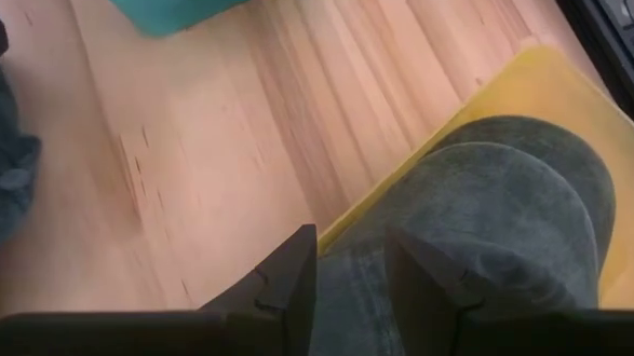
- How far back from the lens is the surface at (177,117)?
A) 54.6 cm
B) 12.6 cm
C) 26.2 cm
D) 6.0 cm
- C
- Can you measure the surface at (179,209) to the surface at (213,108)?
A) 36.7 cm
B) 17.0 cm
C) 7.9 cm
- C
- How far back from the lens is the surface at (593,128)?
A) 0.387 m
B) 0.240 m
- B
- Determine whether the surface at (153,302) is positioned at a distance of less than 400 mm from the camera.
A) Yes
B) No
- A
